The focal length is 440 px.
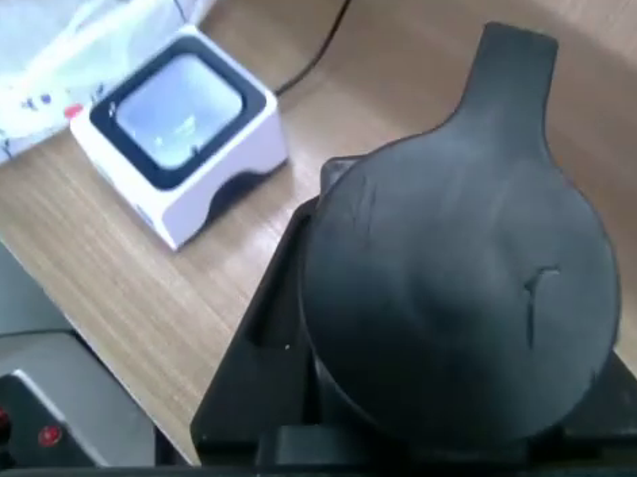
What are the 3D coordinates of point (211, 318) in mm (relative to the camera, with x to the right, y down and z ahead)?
(-70, 53, 302)

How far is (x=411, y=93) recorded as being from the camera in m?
0.356

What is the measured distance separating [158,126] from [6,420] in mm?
751

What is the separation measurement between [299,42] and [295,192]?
14.3cm

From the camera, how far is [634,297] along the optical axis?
0.288 m

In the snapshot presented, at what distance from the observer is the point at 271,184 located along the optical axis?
335mm

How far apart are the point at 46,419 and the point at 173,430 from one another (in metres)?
0.650

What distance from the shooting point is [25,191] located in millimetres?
339

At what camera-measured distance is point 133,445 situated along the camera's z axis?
0.758 m

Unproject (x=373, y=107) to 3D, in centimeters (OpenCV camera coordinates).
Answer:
(4.6, -10.6, 35.4)

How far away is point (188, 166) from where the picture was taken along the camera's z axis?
280 mm

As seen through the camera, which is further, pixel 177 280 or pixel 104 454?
pixel 104 454

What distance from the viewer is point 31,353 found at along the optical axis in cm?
81.5

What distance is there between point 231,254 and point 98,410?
629 millimetres

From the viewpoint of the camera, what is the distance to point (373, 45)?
372mm

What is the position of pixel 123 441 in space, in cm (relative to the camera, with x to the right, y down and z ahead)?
(-32.2, 33.9, 76.3)

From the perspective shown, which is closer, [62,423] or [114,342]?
[114,342]

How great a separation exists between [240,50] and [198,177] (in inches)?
6.31

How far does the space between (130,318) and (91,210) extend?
0.289ft

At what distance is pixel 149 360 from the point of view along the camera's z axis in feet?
0.965

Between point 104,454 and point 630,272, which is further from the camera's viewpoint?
point 104,454
